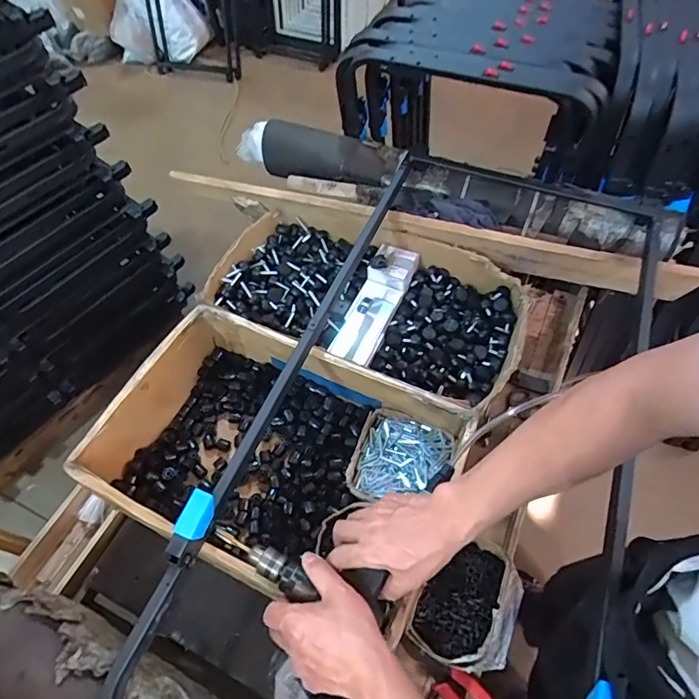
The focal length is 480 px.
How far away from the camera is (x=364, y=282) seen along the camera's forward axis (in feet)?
3.334

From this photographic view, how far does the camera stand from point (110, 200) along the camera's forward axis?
131.5cm

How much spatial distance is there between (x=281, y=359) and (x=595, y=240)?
0.635m

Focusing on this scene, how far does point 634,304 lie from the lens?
124.2cm

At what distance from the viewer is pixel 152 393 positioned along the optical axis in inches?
31.78

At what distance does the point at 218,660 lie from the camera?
0.821 meters

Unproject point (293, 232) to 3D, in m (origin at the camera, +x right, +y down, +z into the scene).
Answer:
(-0.127, -0.264, 1.079)

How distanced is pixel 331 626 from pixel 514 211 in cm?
79.2

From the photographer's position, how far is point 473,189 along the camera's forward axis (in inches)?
37.70

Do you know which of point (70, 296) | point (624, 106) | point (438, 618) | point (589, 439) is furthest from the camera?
point (70, 296)

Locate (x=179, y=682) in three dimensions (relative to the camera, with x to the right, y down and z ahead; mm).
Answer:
(-203, 396, 574)

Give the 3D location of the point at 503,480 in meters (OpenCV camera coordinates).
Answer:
(0.160, 0.136, 0.502)

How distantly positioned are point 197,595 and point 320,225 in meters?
0.761

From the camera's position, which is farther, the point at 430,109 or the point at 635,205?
the point at 430,109

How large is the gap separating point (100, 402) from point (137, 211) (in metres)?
0.700

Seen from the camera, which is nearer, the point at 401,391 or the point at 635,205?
the point at 401,391

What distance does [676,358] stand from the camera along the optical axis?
42.4 centimetres

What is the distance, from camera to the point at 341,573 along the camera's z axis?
549mm

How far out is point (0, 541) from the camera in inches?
46.68

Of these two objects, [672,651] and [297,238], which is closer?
[672,651]

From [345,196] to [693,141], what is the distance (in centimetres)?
65.9

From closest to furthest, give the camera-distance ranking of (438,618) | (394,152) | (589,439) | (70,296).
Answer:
(589,439)
(438,618)
(394,152)
(70,296)

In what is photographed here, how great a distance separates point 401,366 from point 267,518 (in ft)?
1.158
